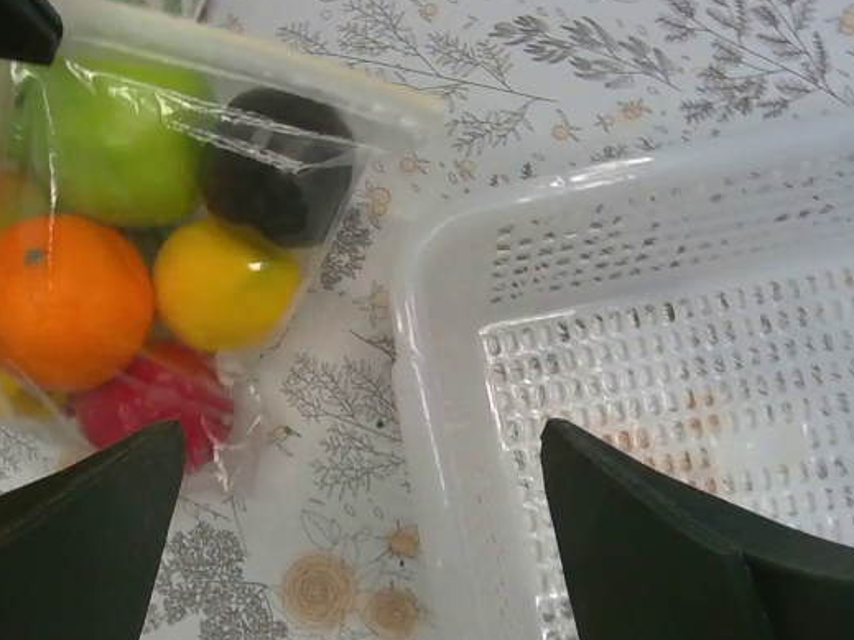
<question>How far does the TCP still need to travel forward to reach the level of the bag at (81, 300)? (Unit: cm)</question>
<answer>10.7 cm.</answer>
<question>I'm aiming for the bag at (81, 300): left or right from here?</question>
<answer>Left.</answer>
